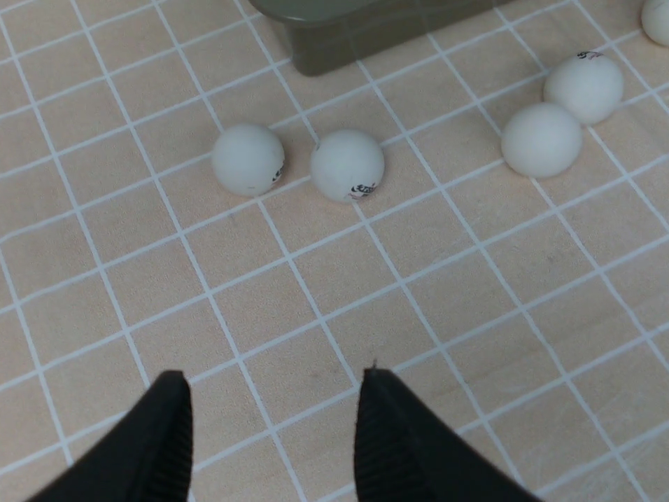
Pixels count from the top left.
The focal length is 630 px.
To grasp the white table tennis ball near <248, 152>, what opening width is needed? About 3.9 centimeters.
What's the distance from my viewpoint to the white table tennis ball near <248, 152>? About 33.1 centimeters.
